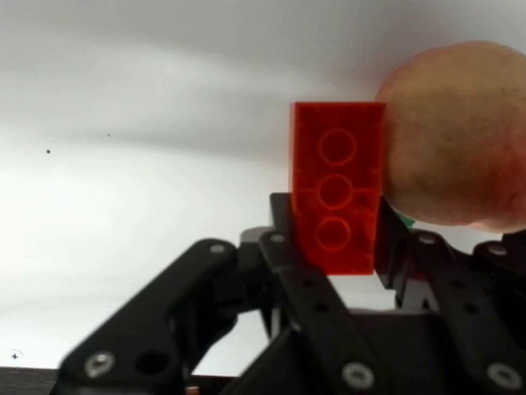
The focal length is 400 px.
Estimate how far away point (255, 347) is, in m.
0.238
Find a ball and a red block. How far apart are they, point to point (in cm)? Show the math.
Ball: at (478, 137), depth ≈ 13.1 cm
Red block: at (334, 170), depth ≈ 14.3 cm
Gap in the image plane ≈ 4.5 cm
Depth gap = 14.3 - 13.1 = 1.2 cm
Distance = sqrt(gap in the image plane^2 + depth gap^2) = sqrt(4.5^2 + 1.2^2) = 4.7 cm
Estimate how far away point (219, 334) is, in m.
0.118
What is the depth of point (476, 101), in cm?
13.4
